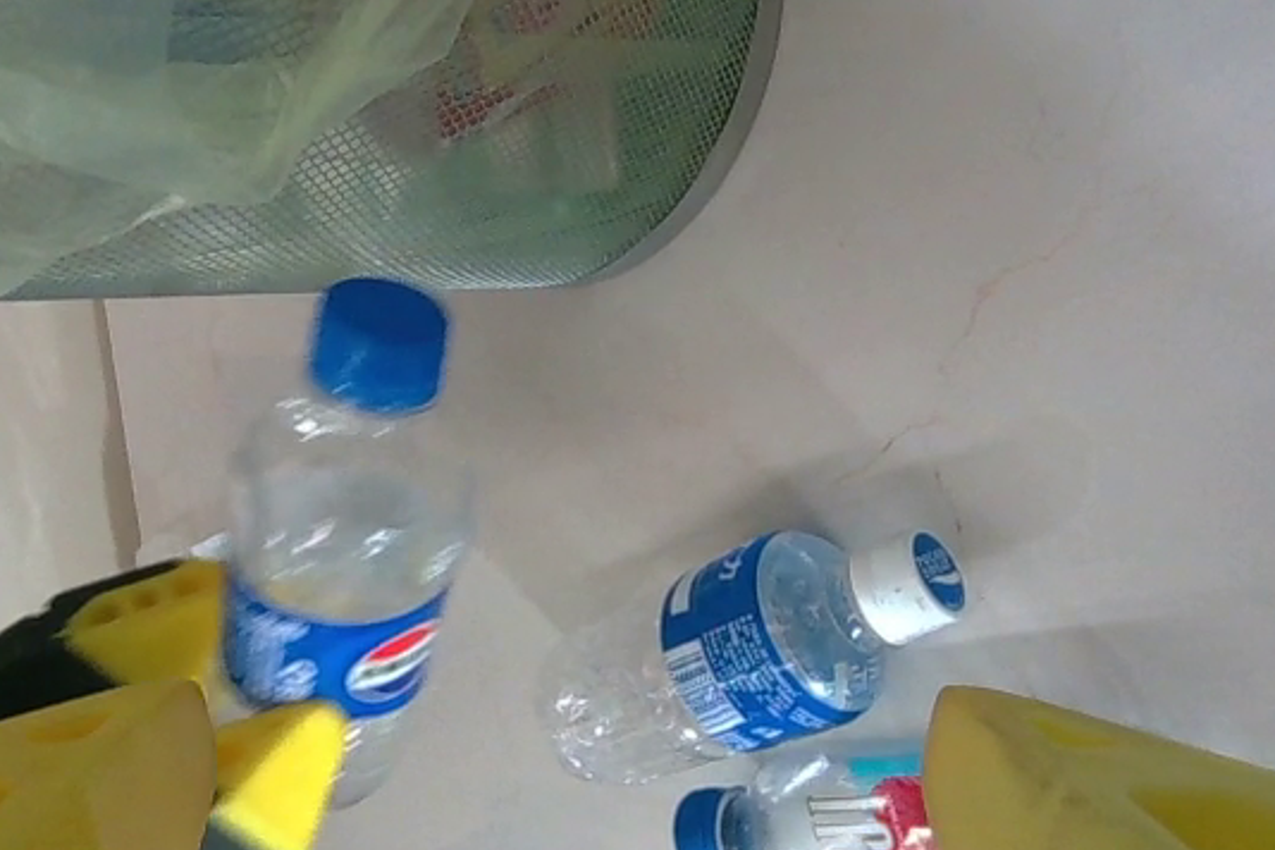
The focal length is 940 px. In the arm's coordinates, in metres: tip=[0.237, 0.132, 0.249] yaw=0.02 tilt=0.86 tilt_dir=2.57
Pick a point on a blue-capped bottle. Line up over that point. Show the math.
Blue-capped bottle: pixel (352, 519)
Spot straight below the gripper: (1151, 495)
Error right in the picture: about -0.119 m
Error up in the picture: about 0.000 m
Picture right, in the arm's axes = (cos(yaw), sin(yaw)) = (cos(0.02), sin(0.02)) = (1.000, 0.020)
Picture up, in the arm's axes = (-sin(yaw), cos(yaw)) = (-0.020, 1.000)
Move = error right * picture right + error up * picture up = -0.119 * (1.000, 0.020) + 0.000 * (-0.020, 1.000) = (-0.119, -0.002) m
Goal = tip + move = (0.237, 0.132) + (-0.119, -0.002) = (0.118, 0.130) m
Distance to move = sqrt((-0.119)^2 + (-0.002)^2) = 0.119 m
Lined up already (within 0.02 m)? 0.119 >= 0.02, so no
